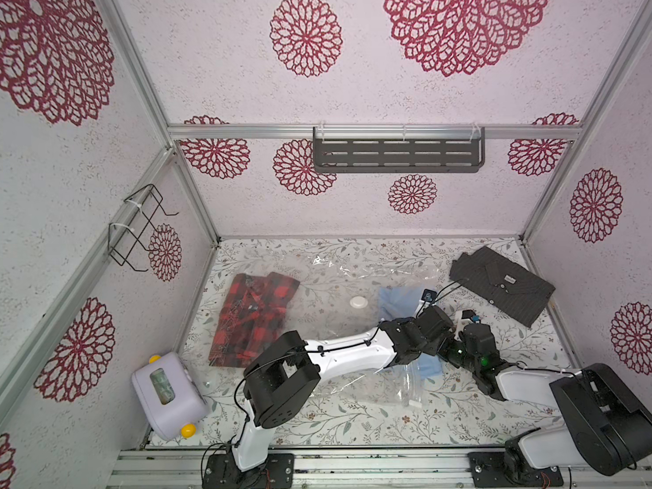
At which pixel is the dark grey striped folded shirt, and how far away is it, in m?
(495, 278), 1.095 m
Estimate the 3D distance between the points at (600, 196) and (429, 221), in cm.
51.9
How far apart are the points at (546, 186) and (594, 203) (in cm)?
19.0
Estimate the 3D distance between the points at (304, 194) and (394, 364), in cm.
71.4
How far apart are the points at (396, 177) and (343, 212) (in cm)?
23.0
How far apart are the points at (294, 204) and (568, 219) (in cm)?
90.4
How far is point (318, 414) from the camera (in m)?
0.84
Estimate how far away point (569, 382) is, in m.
0.48
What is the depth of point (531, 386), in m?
0.58
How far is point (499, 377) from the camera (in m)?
0.66
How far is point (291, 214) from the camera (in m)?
1.20
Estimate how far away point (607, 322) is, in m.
0.90
